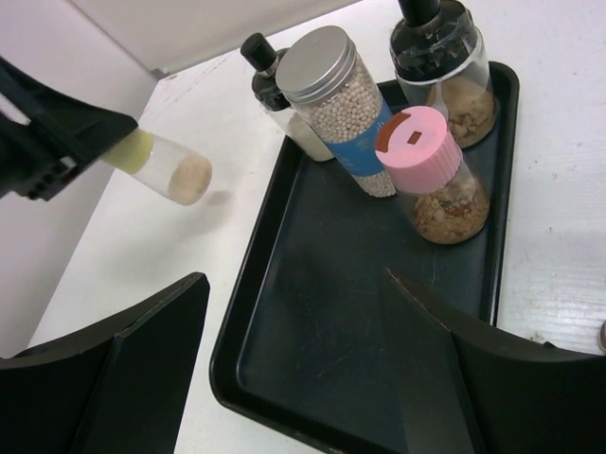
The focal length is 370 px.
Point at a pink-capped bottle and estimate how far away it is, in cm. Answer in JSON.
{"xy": [447, 203], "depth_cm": 25.8}
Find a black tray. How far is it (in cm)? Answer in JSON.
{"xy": [299, 364], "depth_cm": 32.8}
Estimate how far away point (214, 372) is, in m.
0.350
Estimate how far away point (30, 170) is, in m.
0.283
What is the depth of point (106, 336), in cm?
8.3
